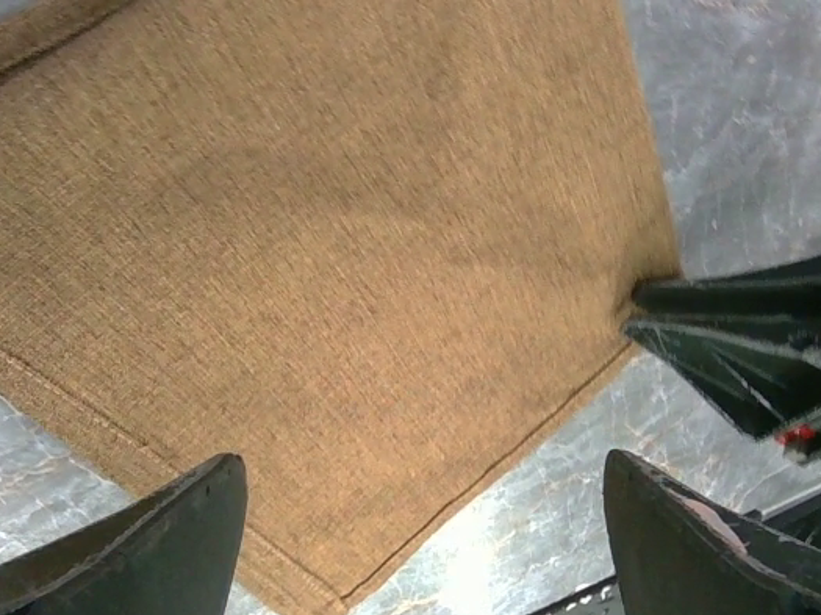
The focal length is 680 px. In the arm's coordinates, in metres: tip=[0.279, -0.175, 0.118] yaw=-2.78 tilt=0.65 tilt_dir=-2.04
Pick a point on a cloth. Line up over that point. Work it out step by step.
Cloth: at (269, 227)
Where the gripper would land: (267, 310)
Offset right in the picture ≈ 0.003 m
Offset up in the picture ≈ 0.029 m
Picture right, in the arm's axes = (cos(yaw), sin(yaw)) = (cos(-2.78), sin(-2.78)) = (-0.935, -0.354)
Picture up, in the arm's axes = (-sin(yaw), cos(yaw)) = (0.354, -0.935)
Move = offset right × picture right + offset up × picture up = 0.003 × (-0.935, -0.354) + 0.029 × (0.354, -0.935) = (0.007, -0.028) m
New position = tip + move = (0.279, -0.175) + (0.007, -0.028) = (0.286, -0.203) m
Length of the move = √(0.007² + (-0.028)²) = 0.029 m
Lined up to begin with (within 0.02 m)? 0.029 ≥ 0.02, so no
